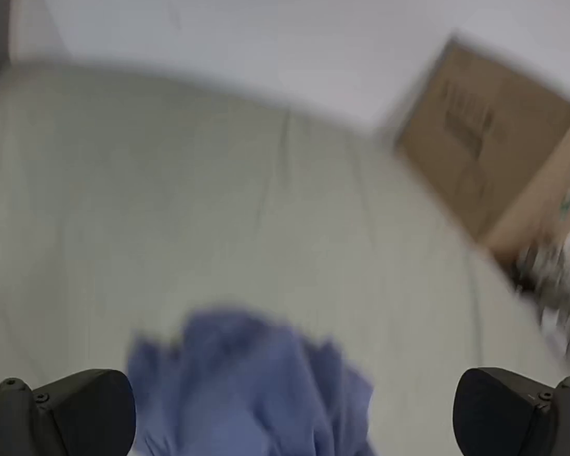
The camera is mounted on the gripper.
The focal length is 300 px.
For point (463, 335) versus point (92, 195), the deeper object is point (463, 335).
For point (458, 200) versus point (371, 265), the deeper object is point (458, 200).
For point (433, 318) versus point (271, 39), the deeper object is point (271, 39).
